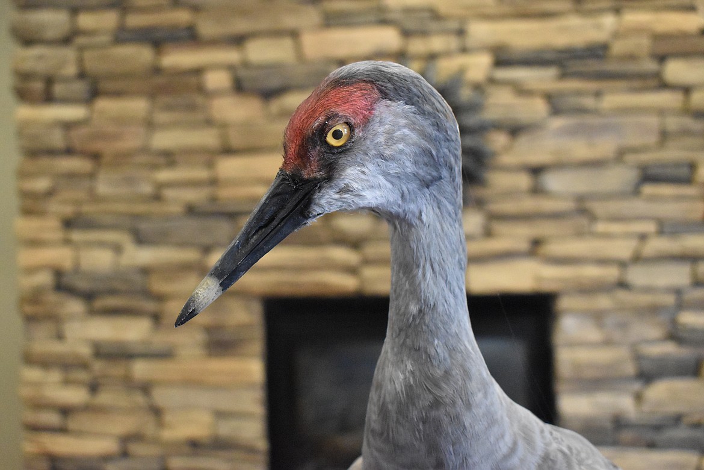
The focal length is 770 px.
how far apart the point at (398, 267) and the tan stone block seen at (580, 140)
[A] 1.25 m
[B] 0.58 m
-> [A]
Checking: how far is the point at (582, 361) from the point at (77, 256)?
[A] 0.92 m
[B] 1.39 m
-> [B]
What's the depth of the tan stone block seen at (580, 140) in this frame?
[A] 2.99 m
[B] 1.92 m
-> [B]
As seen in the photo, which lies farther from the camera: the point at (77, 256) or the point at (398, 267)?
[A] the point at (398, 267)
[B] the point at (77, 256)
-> [B]
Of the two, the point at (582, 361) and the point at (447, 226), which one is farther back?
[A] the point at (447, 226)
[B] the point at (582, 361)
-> [B]
